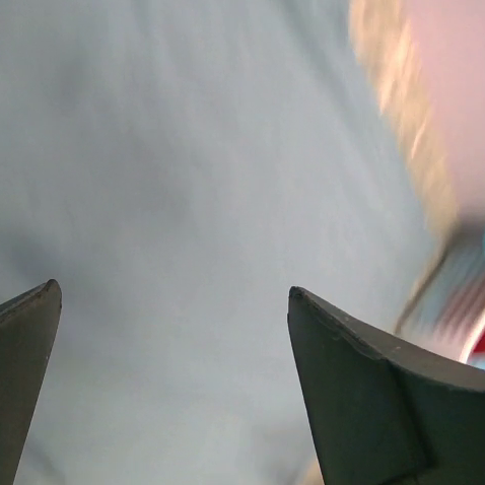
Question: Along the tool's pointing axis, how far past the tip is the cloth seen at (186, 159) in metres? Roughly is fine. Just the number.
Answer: 0.17

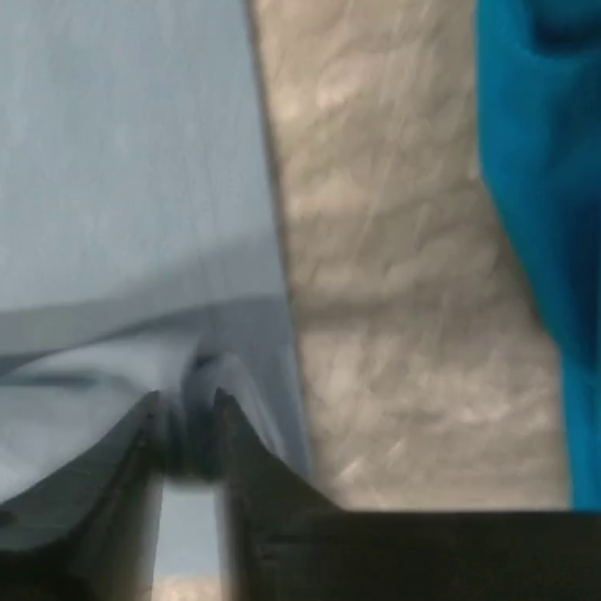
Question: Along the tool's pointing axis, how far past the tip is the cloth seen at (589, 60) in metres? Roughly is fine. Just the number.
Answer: 0.04

